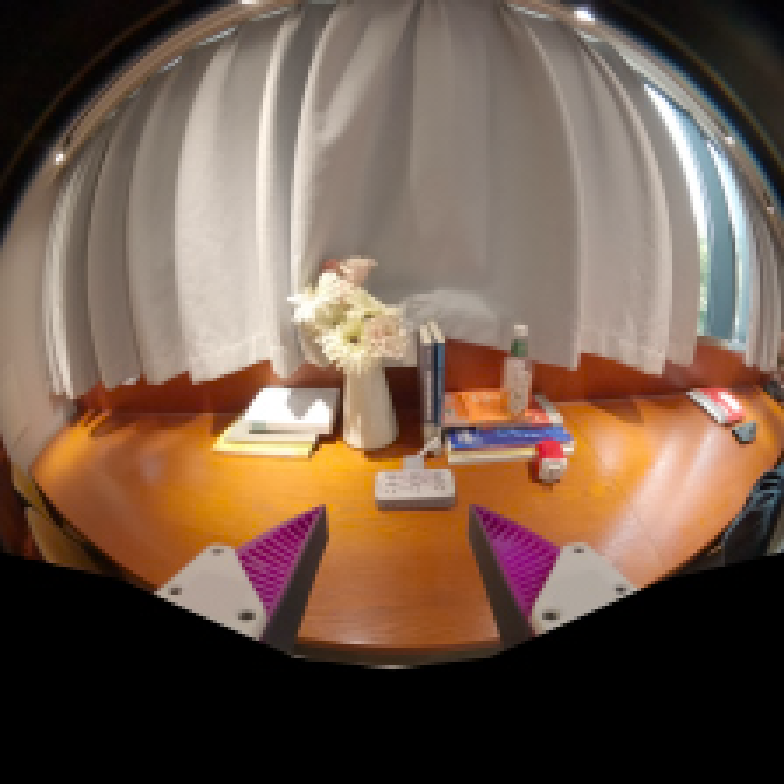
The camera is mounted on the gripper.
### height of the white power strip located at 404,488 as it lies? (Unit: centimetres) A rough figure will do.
Its top is 3 centimeters up.

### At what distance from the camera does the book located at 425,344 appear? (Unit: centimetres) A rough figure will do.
It's 56 centimeters away.

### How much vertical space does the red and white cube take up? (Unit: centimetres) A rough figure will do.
It's 6 centimeters tall.

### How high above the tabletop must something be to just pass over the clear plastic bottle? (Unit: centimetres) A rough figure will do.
It reaches 25 centimeters.

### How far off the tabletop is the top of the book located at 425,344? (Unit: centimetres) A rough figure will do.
It reaches 24 centimeters.

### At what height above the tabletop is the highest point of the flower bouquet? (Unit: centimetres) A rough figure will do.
It reaches 38 centimeters.

